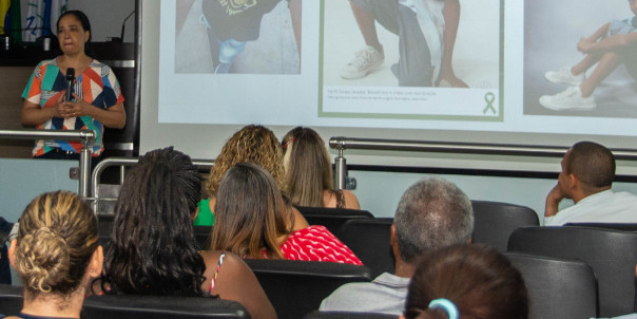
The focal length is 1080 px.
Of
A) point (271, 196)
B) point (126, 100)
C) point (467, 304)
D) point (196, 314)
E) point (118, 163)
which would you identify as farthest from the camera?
point (126, 100)

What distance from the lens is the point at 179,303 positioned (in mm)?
2169

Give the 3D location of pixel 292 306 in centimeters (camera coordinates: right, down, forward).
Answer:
(-7, 38, 278)

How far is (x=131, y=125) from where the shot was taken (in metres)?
7.50

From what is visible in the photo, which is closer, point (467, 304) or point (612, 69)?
point (467, 304)

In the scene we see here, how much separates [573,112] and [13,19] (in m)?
6.69

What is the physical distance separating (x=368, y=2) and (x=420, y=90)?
1.66 ft

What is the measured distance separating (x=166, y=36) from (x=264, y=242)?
2.79 meters

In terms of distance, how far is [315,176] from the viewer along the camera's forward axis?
4.04 metres

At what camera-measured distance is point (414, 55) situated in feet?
17.7

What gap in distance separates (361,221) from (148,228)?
1085 mm

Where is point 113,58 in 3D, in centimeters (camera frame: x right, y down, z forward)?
(-145, -71, 749)

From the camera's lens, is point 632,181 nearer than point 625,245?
No

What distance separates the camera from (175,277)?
2.50 metres

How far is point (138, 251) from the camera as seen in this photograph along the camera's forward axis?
8.22 feet

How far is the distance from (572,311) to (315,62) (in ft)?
9.41

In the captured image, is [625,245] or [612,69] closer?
[625,245]

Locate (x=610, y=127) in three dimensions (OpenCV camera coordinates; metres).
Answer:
(1.37, -0.16, 5.29)

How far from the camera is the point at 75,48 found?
5488mm

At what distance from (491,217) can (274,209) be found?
1.14 meters

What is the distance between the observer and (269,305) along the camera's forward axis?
2606 mm

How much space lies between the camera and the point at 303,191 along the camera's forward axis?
4029mm

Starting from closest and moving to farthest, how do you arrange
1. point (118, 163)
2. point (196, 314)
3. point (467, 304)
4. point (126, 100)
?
1. point (467, 304)
2. point (196, 314)
3. point (118, 163)
4. point (126, 100)
